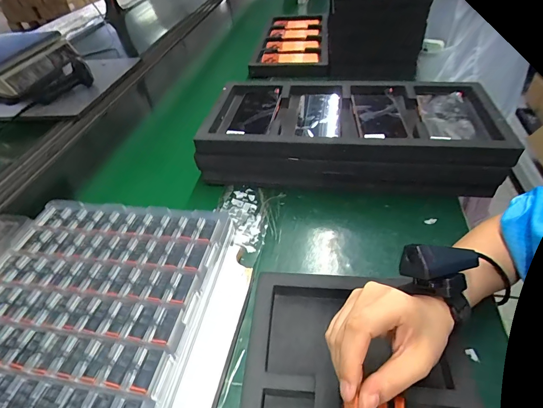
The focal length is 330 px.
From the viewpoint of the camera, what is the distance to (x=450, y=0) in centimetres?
80.0

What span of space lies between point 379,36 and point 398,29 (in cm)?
4.6

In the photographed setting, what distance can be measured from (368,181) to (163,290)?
0.346 metres

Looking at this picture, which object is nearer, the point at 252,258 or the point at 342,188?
the point at 252,258

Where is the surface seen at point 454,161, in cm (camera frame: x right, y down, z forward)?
(27.1, -6.3, 49.5)

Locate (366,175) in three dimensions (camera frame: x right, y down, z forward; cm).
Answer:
(15.2, -4.6, 53.2)

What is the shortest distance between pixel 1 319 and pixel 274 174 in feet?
1.333

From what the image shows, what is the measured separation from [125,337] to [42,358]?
0.086 meters

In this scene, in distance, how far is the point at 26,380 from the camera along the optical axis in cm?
33.4

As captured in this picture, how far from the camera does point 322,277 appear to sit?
1.347 feet

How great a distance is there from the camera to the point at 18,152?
3.245 feet

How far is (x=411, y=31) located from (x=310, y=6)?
107.8 centimetres

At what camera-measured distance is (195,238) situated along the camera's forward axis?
45.6 centimetres

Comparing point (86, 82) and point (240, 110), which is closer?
point (240, 110)

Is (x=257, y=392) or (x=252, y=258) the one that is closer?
(x=257, y=392)

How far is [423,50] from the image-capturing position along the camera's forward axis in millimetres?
869

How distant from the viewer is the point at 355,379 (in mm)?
222

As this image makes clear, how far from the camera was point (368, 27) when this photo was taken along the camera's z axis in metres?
0.804

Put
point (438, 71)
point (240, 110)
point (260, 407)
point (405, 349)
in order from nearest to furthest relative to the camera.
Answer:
1. point (405, 349)
2. point (260, 407)
3. point (240, 110)
4. point (438, 71)

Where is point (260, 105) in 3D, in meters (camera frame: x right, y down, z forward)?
(-0.021, -0.187, 0.633)

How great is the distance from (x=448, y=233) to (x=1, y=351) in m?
0.572

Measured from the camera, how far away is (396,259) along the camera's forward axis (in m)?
0.462

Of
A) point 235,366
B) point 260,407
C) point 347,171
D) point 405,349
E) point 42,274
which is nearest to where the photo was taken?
point 405,349
